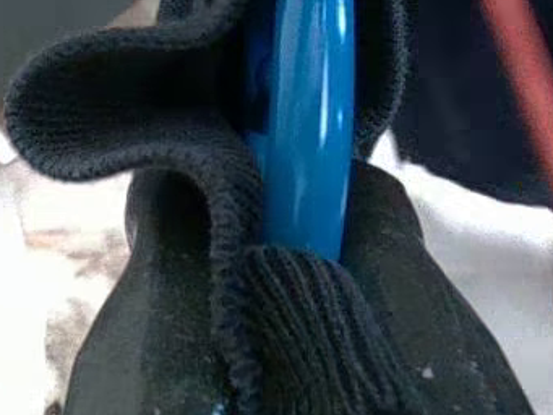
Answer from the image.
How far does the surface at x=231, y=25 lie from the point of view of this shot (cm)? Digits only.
7.5
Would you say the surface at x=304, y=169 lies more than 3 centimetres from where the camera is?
yes
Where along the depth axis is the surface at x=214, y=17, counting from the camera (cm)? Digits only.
7.3
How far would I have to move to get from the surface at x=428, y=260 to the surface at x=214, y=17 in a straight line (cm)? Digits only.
3.6
